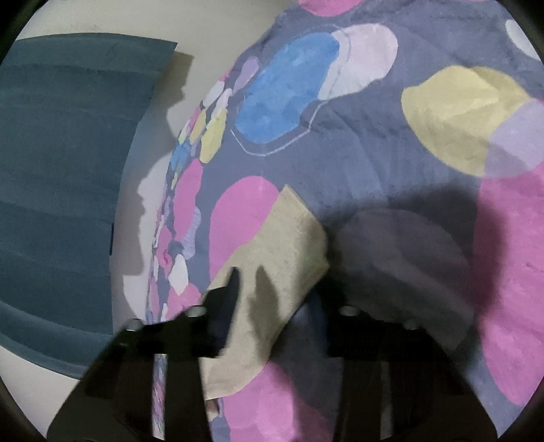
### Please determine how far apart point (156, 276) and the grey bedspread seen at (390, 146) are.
629 millimetres.

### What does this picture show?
A dark gripper is held over a crumpled beige piece of cloth lying on a grey fabric surface with pink, blue, yellow and pale spots.

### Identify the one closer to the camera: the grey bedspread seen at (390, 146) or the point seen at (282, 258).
The grey bedspread.

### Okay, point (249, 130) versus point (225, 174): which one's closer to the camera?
Point (249, 130).

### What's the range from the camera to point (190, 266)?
285 millimetres.

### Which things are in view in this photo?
A dark gripper, a beige piece of cloth, a spotted grey fabric, a pale surface and a dark grey rounded shape are in view.

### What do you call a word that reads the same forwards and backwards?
It is called a palindrome.

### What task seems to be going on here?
The gripper seems to be reaching for or handling the beige cloth on the spotted fabric.

